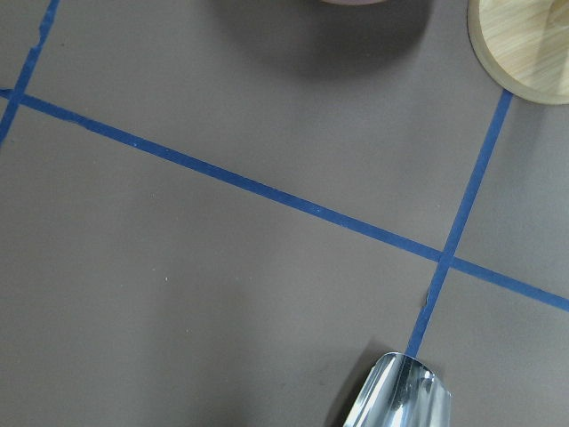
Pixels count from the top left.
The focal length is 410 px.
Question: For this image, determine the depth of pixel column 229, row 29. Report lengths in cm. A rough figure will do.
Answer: 36 centimeters

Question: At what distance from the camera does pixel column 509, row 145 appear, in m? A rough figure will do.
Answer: 0.36 meters

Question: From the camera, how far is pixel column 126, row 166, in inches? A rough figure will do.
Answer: 14 inches

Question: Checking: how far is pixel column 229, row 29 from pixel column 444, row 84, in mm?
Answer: 194 millimeters

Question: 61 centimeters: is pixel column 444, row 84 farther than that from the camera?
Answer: nope

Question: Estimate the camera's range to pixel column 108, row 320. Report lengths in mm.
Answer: 349 millimeters

